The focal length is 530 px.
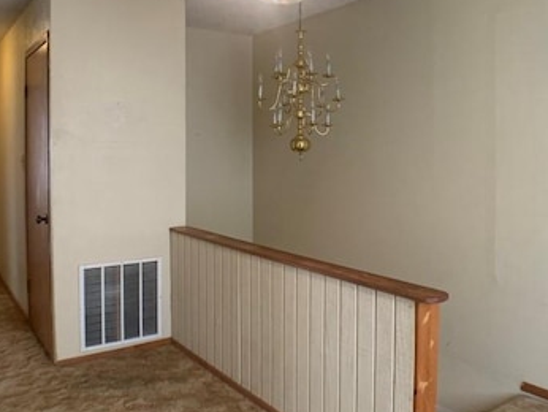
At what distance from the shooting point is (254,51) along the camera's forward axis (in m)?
5.31

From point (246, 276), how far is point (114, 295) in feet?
3.93

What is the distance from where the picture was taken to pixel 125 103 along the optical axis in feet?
11.9

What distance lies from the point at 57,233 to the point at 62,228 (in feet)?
0.13

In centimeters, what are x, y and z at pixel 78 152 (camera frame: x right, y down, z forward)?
(-128, -36, 348)

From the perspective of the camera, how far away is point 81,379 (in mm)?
3345

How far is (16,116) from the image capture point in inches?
182

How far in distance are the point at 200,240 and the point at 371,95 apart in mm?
1654

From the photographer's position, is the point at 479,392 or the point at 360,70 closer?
the point at 479,392

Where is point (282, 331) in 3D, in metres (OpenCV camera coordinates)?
(0.05, 0.63, 2.76)

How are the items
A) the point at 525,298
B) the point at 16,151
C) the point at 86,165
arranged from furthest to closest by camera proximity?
the point at 16,151
the point at 86,165
the point at 525,298

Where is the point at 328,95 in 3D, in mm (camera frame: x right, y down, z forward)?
(456, -918, 4265)

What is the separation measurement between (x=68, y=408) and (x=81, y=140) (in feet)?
5.23

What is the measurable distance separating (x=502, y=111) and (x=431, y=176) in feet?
2.16

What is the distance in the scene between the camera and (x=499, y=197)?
3045 mm

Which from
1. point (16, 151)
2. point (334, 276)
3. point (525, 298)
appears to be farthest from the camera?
point (16, 151)

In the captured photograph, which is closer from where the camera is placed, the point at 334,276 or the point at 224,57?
the point at 334,276

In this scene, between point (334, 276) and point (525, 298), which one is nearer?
point (334, 276)

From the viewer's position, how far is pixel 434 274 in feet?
11.5

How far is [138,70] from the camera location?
11.9ft

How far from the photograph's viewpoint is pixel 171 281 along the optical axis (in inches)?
153

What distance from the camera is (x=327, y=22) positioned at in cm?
428

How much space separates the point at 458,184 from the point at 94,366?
2591 millimetres
